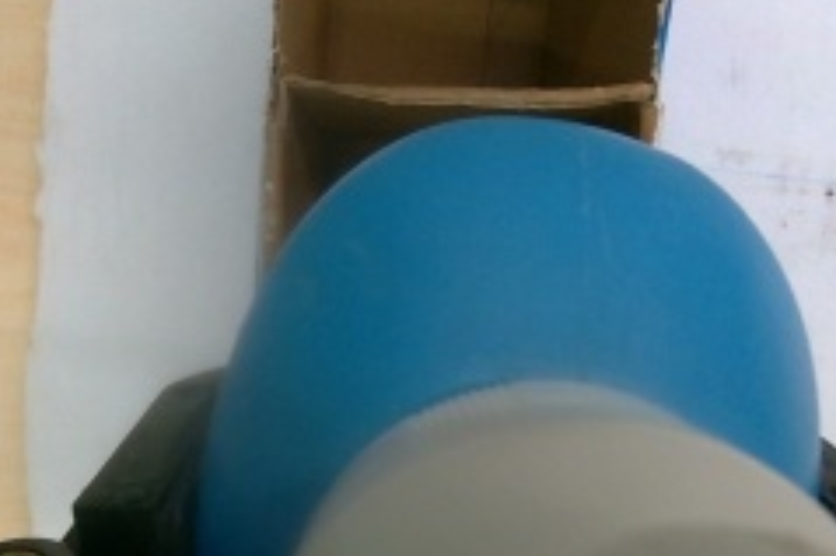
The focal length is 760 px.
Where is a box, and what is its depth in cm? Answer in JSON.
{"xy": [424, 36], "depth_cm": 34.2}
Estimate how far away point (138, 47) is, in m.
0.35
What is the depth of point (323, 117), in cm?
22.1
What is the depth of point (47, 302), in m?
0.38
